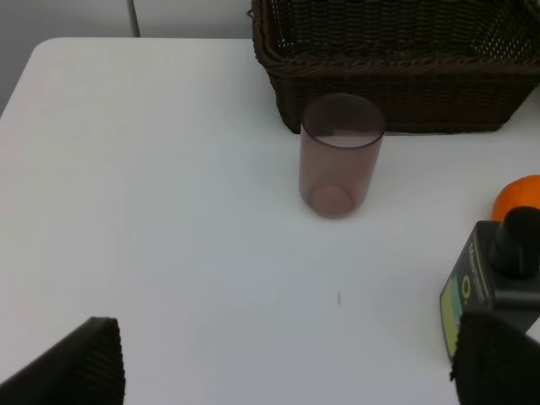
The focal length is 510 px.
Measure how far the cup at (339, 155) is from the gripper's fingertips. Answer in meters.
0.287 m
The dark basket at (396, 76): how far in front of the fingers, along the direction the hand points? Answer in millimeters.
372 mm
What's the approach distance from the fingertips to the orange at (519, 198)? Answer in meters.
0.295 m
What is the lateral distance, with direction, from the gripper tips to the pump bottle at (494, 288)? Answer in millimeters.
Right by 127 mm
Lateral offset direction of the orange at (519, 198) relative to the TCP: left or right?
Right
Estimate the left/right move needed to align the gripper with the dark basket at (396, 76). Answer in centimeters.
Right by 11.0 cm
